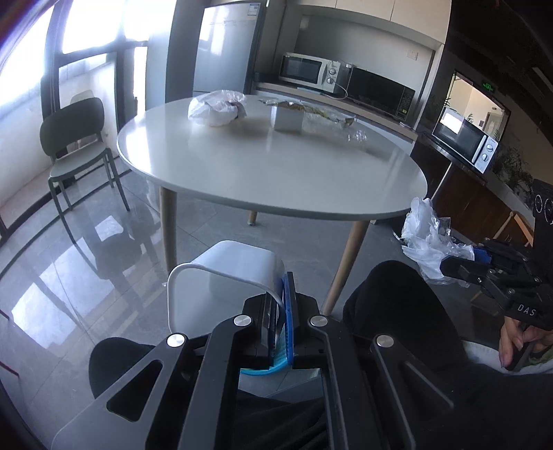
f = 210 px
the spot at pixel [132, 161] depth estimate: 0.225 m.
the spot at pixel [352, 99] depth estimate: 1.143 m.
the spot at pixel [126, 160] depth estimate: 0.228 m.
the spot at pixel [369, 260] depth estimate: 1.152 m.
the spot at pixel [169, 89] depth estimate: 1.257 m.
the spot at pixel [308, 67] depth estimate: 1.128 m.
